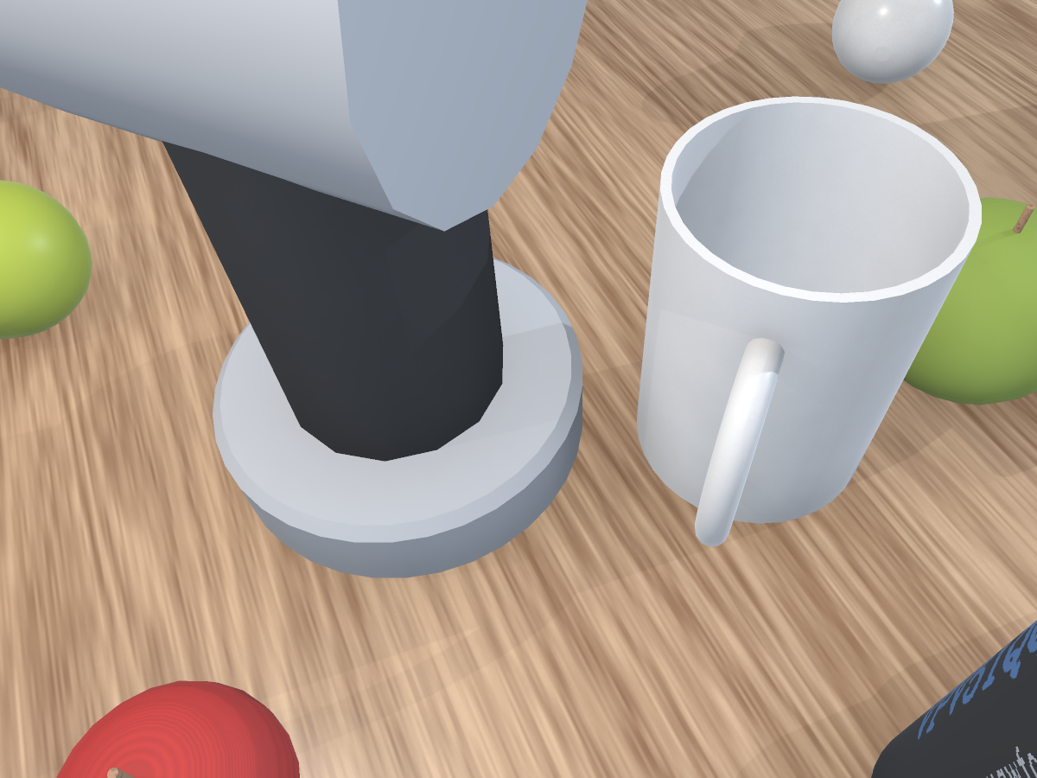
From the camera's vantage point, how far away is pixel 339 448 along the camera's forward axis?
27.1cm

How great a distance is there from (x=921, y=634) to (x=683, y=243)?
152mm

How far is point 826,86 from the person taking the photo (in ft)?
1.427

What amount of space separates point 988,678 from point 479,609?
0.502 ft

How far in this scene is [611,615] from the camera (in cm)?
27.1

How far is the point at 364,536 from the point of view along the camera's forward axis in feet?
0.846

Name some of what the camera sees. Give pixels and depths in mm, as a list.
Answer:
- mug [833,352]: 212 mm

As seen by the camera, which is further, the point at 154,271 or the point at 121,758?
the point at 154,271

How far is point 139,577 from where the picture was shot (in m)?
0.289

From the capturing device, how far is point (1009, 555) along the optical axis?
276mm

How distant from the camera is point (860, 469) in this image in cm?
29.8

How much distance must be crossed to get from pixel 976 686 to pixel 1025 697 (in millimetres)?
26

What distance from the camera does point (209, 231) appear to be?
0.208m

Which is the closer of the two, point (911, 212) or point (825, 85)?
point (911, 212)

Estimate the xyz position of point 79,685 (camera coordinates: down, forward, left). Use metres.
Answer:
(0.096, 0.268, 0.142)

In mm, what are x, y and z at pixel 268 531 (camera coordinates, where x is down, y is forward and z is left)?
(51, 297, 90)

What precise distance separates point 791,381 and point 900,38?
0.262 m

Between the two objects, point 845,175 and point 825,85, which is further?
point 825,85
